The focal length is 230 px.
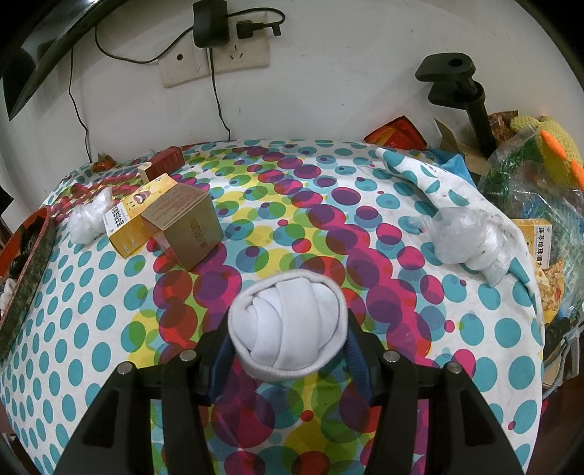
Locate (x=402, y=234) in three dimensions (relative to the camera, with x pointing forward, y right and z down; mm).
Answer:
(168, 95, -15)

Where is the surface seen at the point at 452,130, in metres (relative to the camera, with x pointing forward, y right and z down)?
(0.235, 0.250, -0.186)

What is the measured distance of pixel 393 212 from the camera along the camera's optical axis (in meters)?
0.186

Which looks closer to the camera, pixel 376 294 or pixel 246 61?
pixel 376 294

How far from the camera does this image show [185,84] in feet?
0.787

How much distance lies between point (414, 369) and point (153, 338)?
0.150 metres

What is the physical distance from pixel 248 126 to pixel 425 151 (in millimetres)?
266

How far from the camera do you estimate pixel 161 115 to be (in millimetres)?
281

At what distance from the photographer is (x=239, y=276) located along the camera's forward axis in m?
0.153

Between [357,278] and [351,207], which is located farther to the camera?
[351,207]

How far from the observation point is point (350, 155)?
0.260 metres

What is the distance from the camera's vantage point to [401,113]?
24.2 cm

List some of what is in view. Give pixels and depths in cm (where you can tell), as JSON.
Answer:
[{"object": "black clamp stand", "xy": [460, 87]}, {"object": "knotted plastic bag", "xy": [464, 237], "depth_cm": 12.2}, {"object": "dotted tablecloth", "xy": [110, 322], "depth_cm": 13.0}, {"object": "rolled white sock ball", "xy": [288, 325], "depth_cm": 8.8}, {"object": "white plastic wad", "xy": [88, 219]}]

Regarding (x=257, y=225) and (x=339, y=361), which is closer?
(x=339, y=361)

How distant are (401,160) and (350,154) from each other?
0.270ft

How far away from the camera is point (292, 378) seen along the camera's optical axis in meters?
0.089

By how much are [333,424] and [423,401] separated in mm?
53

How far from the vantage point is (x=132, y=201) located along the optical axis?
0.590ft
